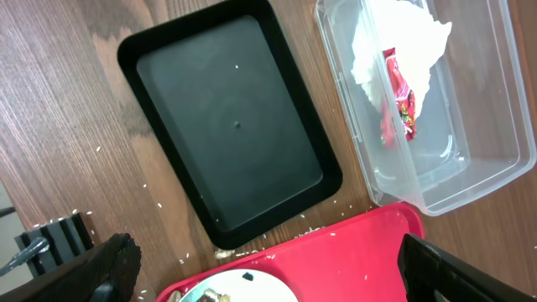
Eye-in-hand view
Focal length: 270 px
The red tray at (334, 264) lies at roughly 401 mm from the camera.
In the tool frame, the up-or-down offset from the tool line to the red tray is 254 mm down.
Relative to the end effector, the red tray falls on the right.
